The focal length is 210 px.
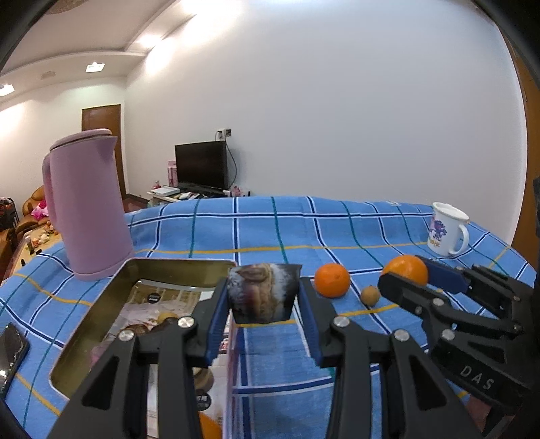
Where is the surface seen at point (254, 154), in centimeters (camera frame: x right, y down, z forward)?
(-8.2, -64.6, 165.9)

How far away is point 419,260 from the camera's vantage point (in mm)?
123

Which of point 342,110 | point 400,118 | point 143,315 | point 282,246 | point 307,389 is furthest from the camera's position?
point 342,110

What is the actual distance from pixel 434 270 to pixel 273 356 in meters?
0.159

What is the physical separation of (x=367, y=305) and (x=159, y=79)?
10.975 feet

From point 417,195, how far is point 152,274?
4.667 feet

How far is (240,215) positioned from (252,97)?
154.7 cm

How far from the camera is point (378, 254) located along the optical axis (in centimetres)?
33.5

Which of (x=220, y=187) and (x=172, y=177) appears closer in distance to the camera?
(x=220, y=187)

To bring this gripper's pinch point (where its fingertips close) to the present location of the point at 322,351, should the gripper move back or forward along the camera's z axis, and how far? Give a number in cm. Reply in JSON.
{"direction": "back", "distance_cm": 6.4}

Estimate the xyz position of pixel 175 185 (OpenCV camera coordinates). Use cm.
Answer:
(-106.9, -55.0, 227.7)

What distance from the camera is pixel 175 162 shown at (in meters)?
2.174

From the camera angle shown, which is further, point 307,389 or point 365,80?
point 365,80

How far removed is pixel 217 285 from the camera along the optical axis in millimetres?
108

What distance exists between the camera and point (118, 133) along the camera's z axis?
121.61 inches

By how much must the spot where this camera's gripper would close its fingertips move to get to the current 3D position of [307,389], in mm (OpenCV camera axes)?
(37, 98, 2)

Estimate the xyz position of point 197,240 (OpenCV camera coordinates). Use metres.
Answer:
(-0.119, 0.018, 0.356)

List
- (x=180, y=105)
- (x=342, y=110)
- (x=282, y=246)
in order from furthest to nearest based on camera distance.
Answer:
(x=180, y=105)
(x=342, y=110)
(x=282, y=246)

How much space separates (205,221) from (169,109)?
8.466 ft

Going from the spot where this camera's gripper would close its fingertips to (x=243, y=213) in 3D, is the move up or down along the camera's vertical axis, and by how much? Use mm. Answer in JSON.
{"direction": "up", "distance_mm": 69}

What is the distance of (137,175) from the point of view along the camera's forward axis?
3116 mm

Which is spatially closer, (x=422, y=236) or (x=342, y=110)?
(x=422, y=236)

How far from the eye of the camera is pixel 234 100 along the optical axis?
157.9cm

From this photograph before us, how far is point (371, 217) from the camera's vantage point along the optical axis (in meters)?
0.407

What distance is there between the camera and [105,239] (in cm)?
25.4

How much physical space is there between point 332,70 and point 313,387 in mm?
1623

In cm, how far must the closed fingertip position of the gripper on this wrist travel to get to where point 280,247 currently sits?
22.3
